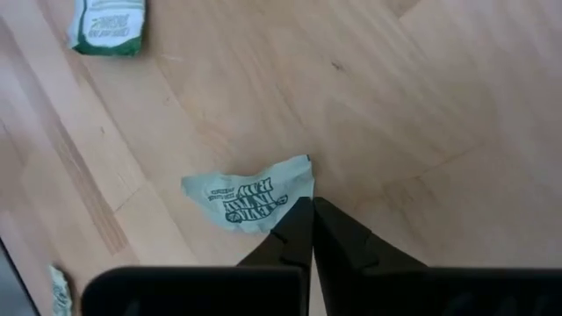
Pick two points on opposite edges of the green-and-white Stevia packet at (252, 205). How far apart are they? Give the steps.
True span ≈ 2.5 cm
Edge pixels: (247, 177), (257, 232)
Span in the image = √((257 − 247)² + (232 − 177)²) = 56 px
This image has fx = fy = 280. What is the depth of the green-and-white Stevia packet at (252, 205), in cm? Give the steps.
Depth = focal length × true span / span in the image = 280 × 2.5 / 56 = 12.5 cm
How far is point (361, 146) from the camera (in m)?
0.10
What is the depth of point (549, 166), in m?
0.08
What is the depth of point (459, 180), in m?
0.09
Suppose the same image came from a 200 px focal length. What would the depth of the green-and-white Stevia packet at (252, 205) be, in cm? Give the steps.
Depth = focal length × true span / span in the image = 200 × 2.5 / 56 = 8.9 cm
